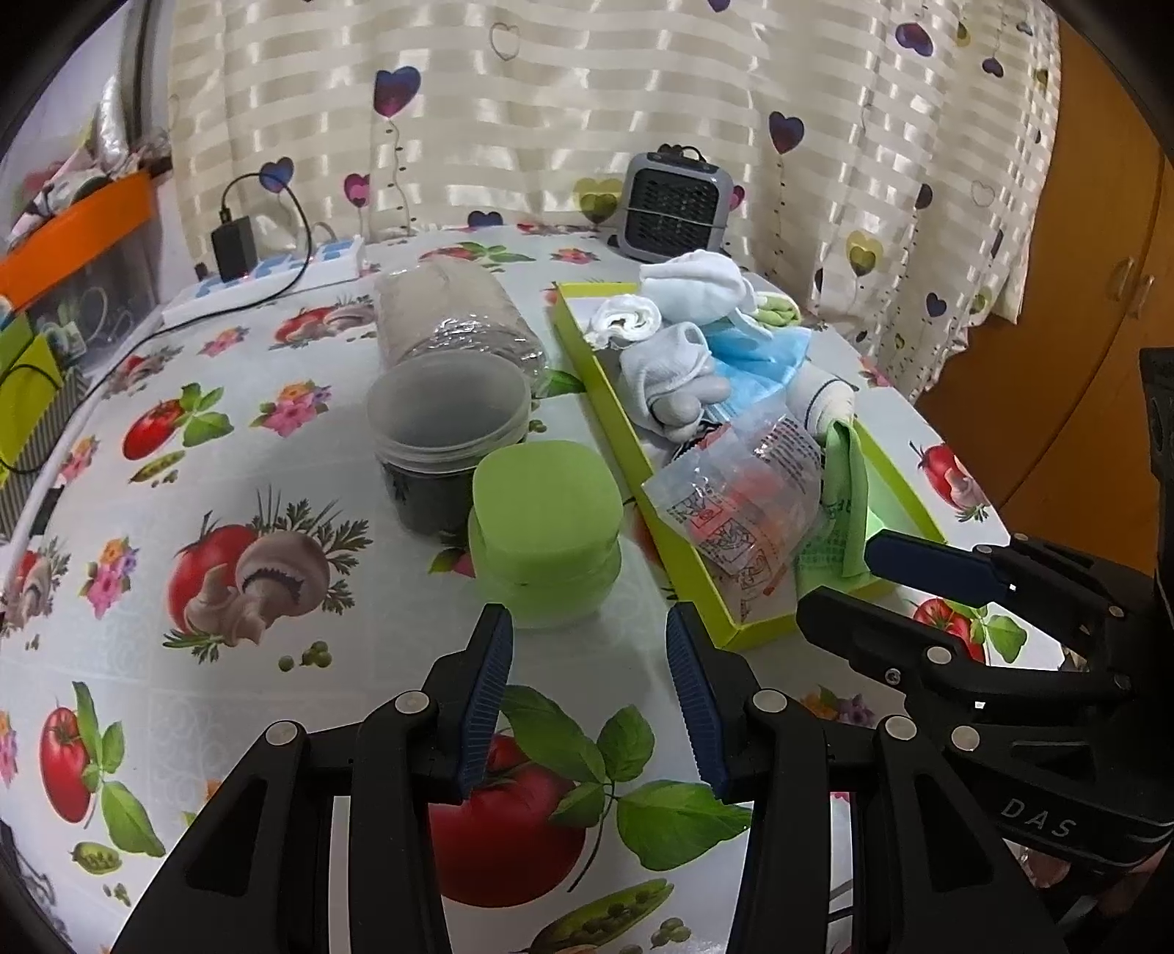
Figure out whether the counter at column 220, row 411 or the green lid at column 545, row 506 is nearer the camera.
Pretty sure it's the green lid.
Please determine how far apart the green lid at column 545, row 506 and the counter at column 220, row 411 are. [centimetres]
I'd say 24.7 cm.
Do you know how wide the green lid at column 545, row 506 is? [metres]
0.042 m wide.
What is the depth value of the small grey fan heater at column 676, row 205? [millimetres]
Looks like 368 mm.
